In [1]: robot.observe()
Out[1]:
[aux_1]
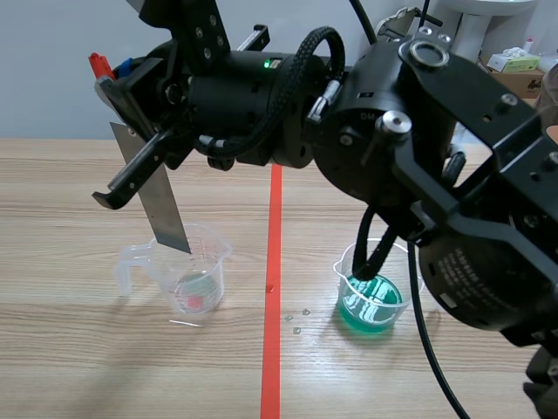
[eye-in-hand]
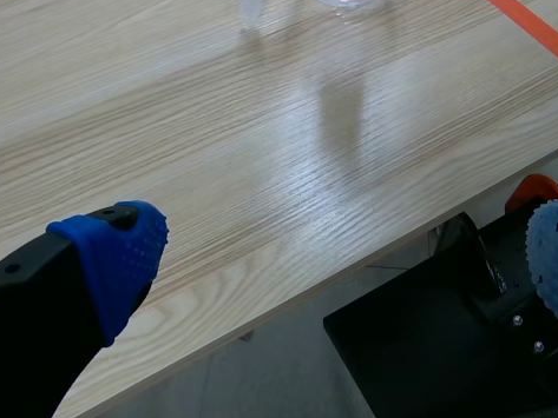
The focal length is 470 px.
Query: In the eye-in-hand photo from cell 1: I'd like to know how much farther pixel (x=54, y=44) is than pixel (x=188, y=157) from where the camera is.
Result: about 6.8 centimetres
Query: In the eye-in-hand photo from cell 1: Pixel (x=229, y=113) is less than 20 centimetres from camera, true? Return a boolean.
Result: false
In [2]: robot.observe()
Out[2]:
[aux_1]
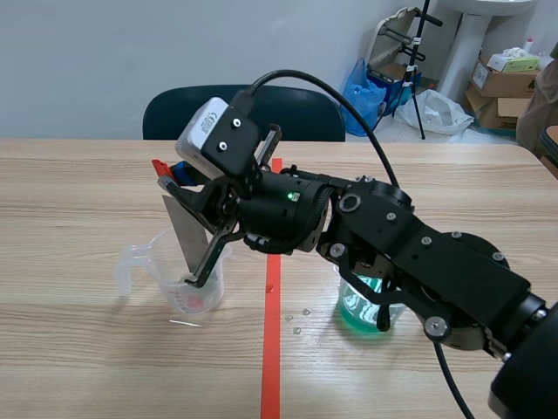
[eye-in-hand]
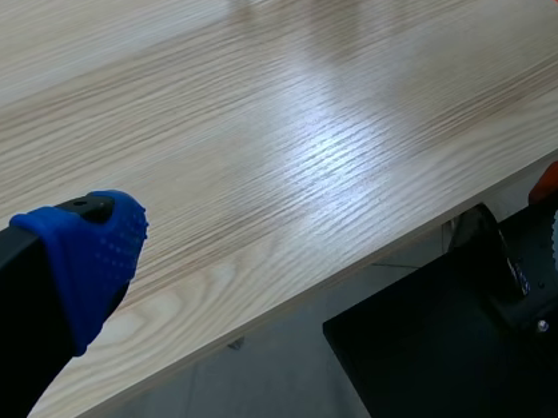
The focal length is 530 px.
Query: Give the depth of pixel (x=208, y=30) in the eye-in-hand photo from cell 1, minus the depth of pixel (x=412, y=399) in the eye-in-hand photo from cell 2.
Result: -8.4 centimetres
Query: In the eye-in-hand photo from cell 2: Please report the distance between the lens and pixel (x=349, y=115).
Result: about 31.3 centimetres
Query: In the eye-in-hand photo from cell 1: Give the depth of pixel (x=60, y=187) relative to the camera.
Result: about 31.4 centimetres
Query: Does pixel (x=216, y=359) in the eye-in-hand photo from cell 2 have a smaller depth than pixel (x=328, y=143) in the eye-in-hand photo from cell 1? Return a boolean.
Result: false
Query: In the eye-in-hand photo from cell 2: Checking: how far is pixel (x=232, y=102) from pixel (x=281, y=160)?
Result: about 5.3 centimetres
